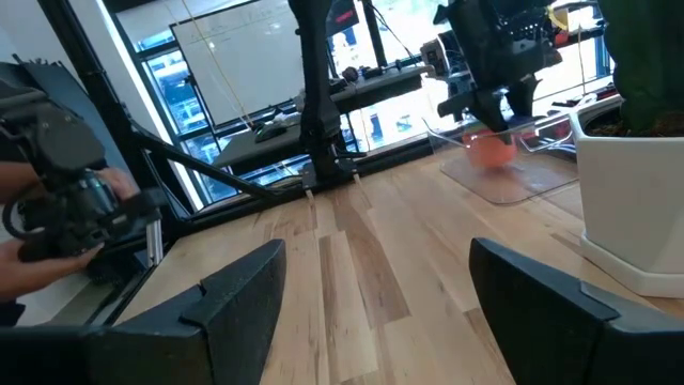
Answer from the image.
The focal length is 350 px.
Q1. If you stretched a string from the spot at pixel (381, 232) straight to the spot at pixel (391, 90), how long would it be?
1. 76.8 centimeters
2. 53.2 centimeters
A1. 1.

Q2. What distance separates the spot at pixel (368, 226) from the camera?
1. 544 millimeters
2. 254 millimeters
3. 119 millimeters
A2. 1.

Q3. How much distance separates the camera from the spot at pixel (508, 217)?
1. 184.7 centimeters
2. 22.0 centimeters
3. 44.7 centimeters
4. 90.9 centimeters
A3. 3.

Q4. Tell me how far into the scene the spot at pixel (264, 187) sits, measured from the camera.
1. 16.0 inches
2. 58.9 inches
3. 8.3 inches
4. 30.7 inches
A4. 4.

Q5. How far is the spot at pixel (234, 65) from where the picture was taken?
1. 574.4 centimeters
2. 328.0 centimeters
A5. 2.

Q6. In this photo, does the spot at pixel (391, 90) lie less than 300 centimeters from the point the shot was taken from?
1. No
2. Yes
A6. 2.

